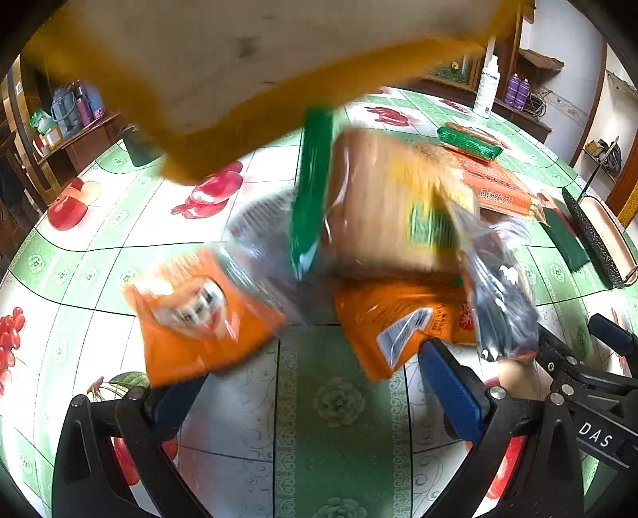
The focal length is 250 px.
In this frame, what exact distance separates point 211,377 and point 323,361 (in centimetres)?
5.6

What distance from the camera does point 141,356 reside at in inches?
4.19

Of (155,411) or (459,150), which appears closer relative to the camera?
(155,411)

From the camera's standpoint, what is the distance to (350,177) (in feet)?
0.284

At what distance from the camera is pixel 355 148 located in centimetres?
8.6

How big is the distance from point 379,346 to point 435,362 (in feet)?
0.087

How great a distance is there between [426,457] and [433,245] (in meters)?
0.098

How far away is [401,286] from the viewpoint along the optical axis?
103 millimetres

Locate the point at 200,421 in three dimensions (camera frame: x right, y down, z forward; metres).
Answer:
(-0.056, 0.073, 0.090)

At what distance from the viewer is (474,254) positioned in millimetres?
87

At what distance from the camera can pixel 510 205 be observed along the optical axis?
0.133 meters

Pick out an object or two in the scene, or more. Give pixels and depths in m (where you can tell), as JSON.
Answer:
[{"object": "green packet", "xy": [311, 191]}, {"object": "brown cracker pack", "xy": [390, 207], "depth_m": 0.090}, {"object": "tablecloth", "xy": [338, 418], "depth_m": 0.094}, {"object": "silvery clear bag", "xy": [498, 279]}]

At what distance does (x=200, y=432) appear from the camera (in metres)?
0.087

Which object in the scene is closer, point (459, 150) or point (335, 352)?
point (335, 352)

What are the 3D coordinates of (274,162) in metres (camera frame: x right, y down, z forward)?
(-0.040, -0.100, 0.216)

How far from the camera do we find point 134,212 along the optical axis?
17.6cm

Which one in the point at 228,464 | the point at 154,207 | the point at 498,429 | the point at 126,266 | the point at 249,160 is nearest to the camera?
the point at 498,429

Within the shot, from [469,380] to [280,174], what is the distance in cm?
20.1
